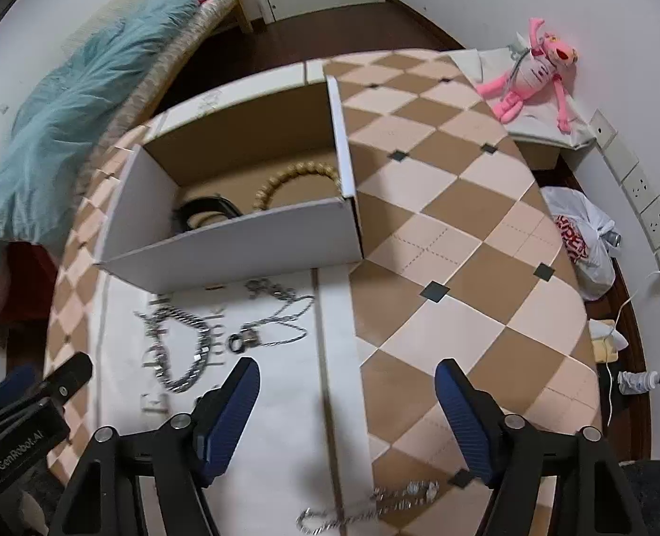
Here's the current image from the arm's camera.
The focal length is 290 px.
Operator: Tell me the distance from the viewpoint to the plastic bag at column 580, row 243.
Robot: 40.6 centimeters
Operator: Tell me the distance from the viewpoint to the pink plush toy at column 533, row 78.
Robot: 48.2 centimeters
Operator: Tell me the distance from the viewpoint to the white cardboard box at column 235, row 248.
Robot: 16.2 centimeters
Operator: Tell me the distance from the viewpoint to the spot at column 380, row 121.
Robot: 24.7 centimeters
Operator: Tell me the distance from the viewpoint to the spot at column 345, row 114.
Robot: 26.0 centimeters
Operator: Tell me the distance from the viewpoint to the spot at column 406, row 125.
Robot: 23.9 centimeters
